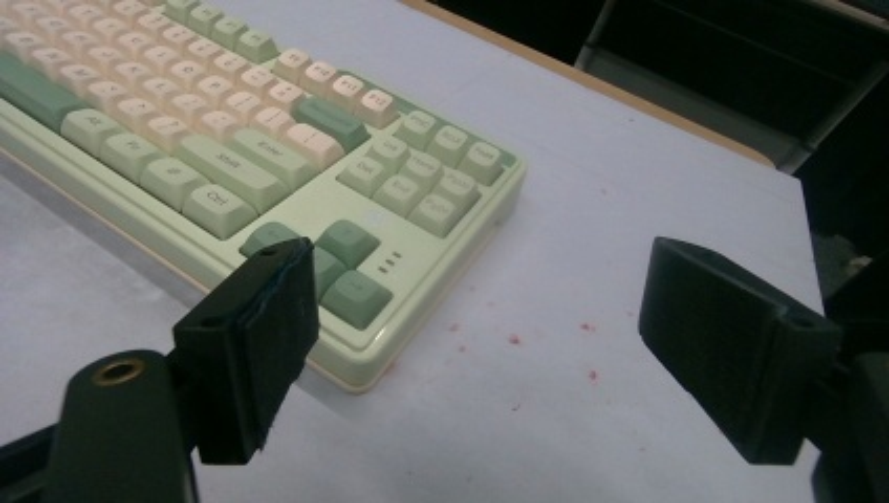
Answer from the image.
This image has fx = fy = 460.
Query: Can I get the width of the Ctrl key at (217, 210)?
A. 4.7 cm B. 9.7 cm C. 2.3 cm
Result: C
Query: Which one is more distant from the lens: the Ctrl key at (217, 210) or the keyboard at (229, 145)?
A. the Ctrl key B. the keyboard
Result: B
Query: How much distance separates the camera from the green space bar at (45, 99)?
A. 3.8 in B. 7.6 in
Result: B
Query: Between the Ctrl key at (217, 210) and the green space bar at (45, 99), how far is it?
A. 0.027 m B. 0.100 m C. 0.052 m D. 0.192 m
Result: B
